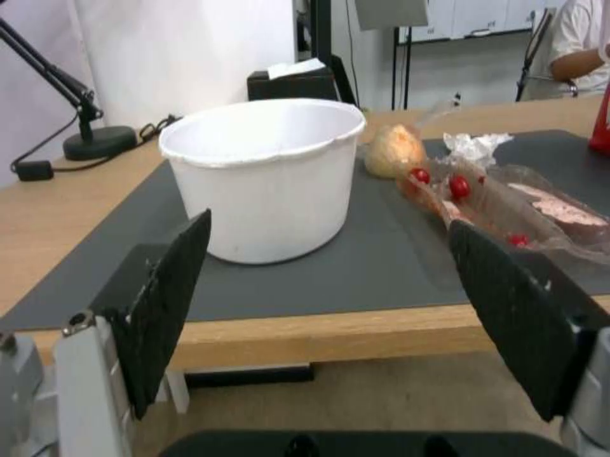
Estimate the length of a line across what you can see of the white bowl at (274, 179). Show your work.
True span: about 16.7 cm
Edge pixels: (180, 193), (352, 169)
Span in the image = sqrt((352 - 180)^2 + (193 - 169)^2) = 174 px
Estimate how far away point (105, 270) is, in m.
0.306
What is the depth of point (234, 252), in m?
0.289
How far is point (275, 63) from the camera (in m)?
0.775
